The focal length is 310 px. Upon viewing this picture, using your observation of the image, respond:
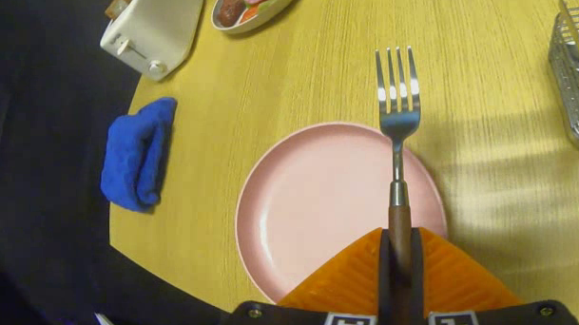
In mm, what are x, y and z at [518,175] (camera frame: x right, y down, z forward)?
(166, 18, 186)

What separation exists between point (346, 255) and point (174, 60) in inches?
20.53

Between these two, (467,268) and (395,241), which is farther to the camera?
(395,241)

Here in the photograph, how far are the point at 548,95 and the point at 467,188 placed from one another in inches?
4.42

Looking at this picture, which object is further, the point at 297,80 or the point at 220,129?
the point at 220,129

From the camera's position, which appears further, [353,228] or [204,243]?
[204,243]

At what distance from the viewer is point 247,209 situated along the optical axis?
1.006 ft

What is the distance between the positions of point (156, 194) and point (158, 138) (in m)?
0.099

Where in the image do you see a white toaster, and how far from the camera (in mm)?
(153, 22), 454 mm

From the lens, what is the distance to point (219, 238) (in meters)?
0.372

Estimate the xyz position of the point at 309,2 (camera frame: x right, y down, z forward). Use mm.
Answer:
(13, -253, 385)

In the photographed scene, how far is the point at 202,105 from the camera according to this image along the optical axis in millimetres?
459

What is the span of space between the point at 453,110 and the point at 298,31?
243 millimetres

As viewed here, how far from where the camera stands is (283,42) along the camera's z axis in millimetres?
385

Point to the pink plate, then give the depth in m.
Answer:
[305, 202], 0.289 m

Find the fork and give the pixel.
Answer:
[396, 103]

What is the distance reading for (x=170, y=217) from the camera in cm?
45.3

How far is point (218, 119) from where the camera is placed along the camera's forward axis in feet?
1.385

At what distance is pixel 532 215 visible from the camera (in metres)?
0.174

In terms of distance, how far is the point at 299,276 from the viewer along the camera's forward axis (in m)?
0.279

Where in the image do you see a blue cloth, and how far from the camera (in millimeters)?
(139, 153), 448 millimeters
